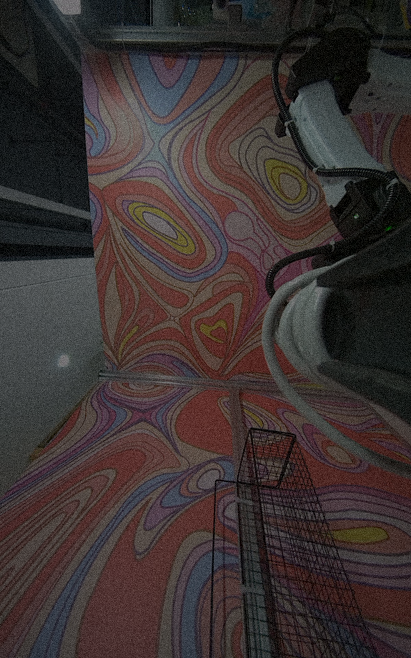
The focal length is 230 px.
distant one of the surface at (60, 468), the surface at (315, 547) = surface at (60, 468)
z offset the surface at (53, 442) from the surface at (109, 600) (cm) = 28
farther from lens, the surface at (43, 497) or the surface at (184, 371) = surface at (184, 371)
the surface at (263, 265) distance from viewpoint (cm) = 77
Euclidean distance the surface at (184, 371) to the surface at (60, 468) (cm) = 47
